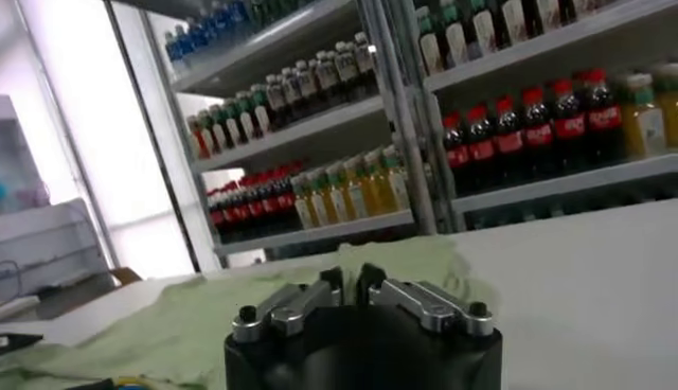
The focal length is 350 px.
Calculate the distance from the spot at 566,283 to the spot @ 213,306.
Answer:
440 mm
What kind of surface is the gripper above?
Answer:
A white tabletop
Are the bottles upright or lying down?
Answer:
The bottles are standing upright on the shelves.
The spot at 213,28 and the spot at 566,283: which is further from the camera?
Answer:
the spot at 213,28
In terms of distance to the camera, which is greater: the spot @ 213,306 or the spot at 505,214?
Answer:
the spot at 505,214
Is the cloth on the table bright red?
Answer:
No, the cloth on the table is pale green.
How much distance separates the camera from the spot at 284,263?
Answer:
626 mm
